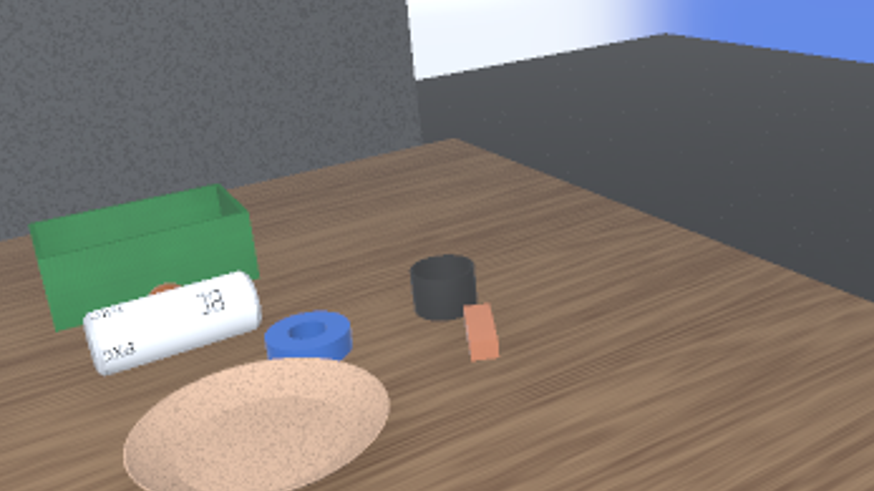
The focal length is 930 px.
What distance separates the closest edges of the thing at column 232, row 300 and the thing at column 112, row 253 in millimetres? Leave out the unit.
79

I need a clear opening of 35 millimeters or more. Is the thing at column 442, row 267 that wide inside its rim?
yes

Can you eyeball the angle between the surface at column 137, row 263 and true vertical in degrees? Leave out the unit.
0

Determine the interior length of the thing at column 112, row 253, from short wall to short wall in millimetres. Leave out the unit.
178

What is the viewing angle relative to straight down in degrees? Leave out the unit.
68

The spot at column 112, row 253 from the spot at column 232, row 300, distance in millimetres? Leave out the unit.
150

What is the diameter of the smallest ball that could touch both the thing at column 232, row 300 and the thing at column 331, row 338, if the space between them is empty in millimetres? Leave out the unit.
22

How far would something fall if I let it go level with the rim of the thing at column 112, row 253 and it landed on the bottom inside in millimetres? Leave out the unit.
65

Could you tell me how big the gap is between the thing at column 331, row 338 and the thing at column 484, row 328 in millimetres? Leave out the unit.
95

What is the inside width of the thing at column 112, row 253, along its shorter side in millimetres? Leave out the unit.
107

